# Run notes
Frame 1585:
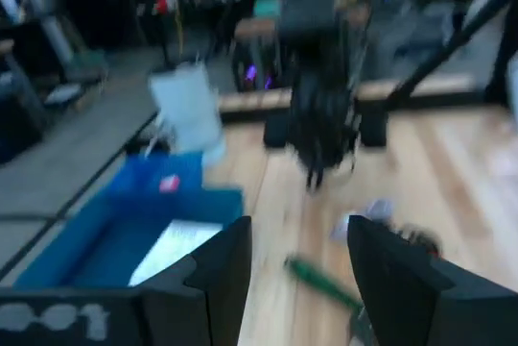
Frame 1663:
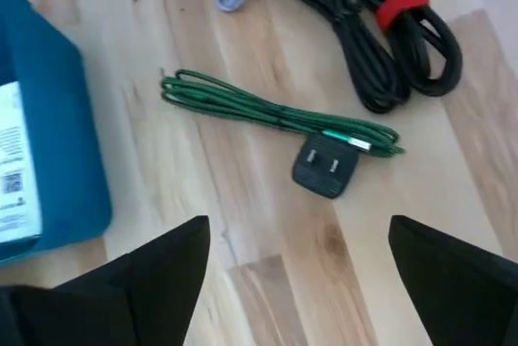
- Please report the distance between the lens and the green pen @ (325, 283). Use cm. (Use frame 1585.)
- 36.7 cm
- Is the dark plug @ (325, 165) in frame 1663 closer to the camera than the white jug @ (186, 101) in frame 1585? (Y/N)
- Y
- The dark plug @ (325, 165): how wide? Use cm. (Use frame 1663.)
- 3.2 cm
